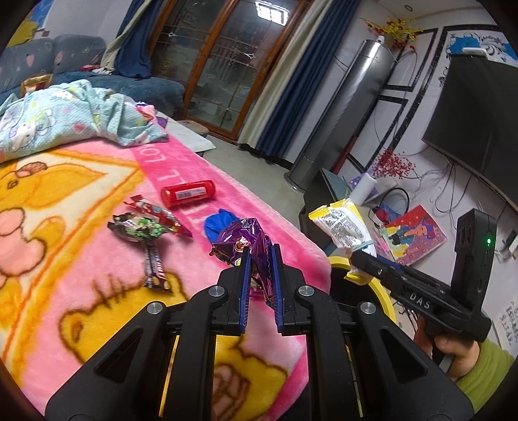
- After a quarter turn to the right, which edge would the red tube be closer to, the bottom or top?
- top
- Suppose a person claims the purple foil wrapper at pixel (x=245, y=233) is closer to the lens than the candy bar wrapper at pixel (x=162, y=215). Is that person right or wrong?
- right
- If the red tube were put where the purple foil wrapper at pixel (x=245, y=233) is and the purple foil wrapper at pixel (x=245, y=233) where the red tube is, would the purple foil wrapper at pixel (x=245, y=233) be moving toward the camera?
- no
- Pushing the red tube from its left side in the image, would it travel toward the middle or the edge of the photo?
- the middle
